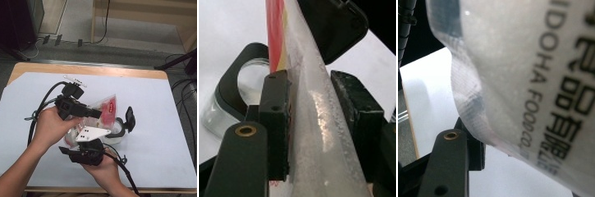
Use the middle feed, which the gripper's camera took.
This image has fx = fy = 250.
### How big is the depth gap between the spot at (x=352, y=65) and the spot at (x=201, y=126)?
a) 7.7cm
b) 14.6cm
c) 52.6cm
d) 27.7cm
b

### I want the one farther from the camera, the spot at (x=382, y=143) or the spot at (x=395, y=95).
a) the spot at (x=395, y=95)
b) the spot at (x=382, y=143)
a

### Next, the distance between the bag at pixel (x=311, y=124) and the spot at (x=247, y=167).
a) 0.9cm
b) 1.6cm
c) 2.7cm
c

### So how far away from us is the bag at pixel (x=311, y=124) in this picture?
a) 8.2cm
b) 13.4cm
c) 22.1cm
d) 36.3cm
a

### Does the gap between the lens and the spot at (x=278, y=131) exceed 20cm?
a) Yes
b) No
b

